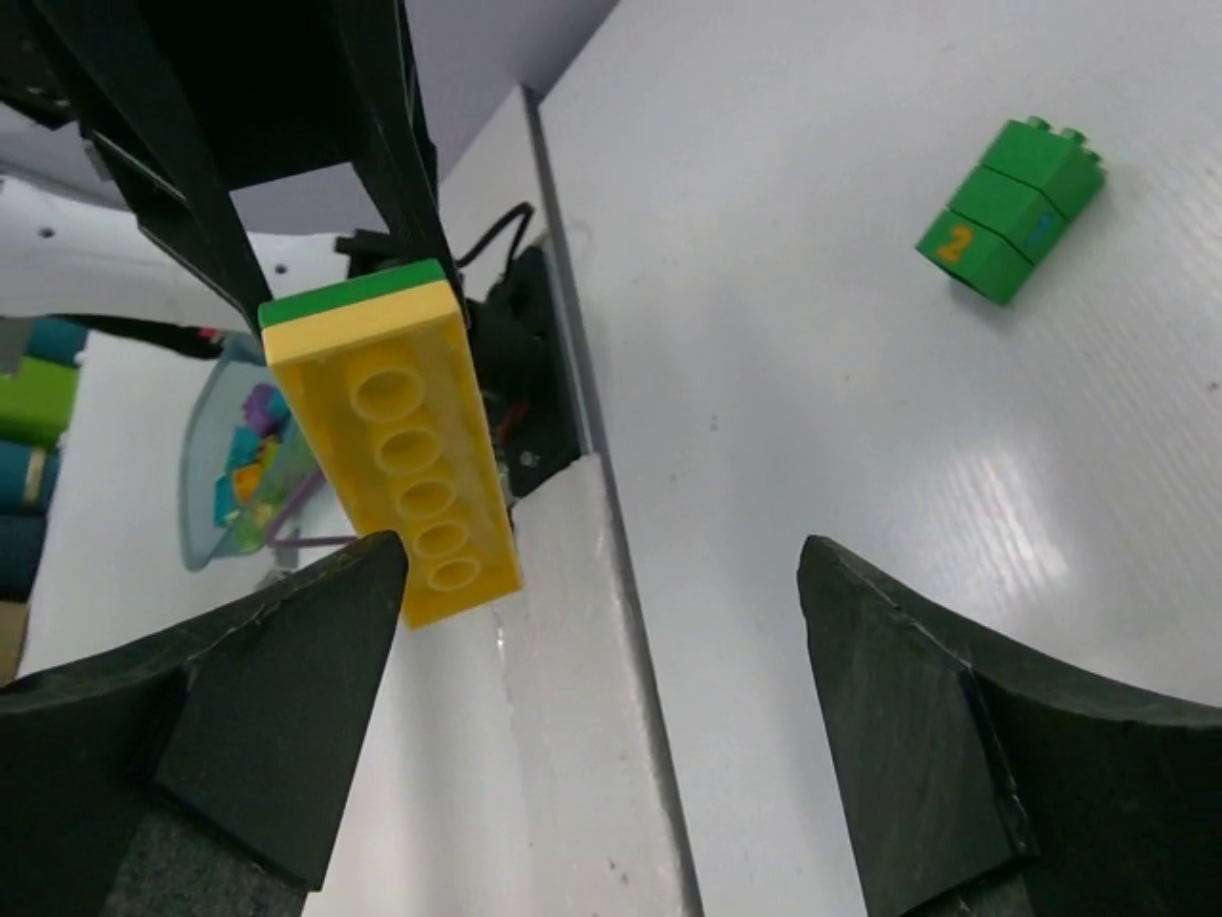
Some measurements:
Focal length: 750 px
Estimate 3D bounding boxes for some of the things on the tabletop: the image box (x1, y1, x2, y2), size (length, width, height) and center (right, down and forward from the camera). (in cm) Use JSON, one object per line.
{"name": "green toy block", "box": [980, 117, 1106, 222], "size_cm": [3.1, 2.3, 3.2], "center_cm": [16.7, -10.9, 27.8]}
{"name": "green toy block", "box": [947, 166, 1067, 264], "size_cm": [3.0, 2.0, 3.1], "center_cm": [15.7, -9.4, 28.7]}
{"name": "green toy block", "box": [916, 210, 1033, 306], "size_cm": [3.1, 2.0, 3.0], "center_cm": [14.7, -7.9, 29.5]}

